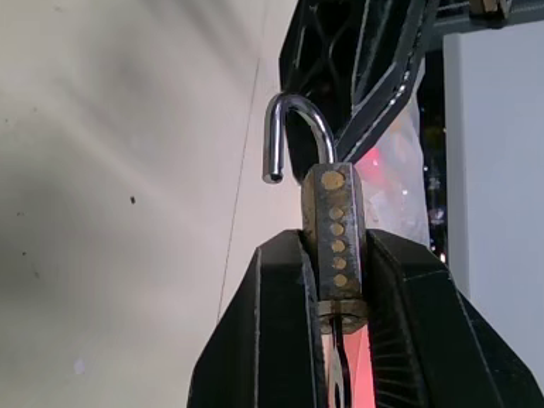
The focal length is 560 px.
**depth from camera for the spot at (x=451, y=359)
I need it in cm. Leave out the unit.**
6

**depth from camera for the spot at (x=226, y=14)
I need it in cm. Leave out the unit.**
30

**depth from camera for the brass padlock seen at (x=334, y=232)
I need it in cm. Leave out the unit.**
9

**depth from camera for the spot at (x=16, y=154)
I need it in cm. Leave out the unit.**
17

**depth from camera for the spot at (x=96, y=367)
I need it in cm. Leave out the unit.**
19

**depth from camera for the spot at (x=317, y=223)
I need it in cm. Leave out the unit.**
9

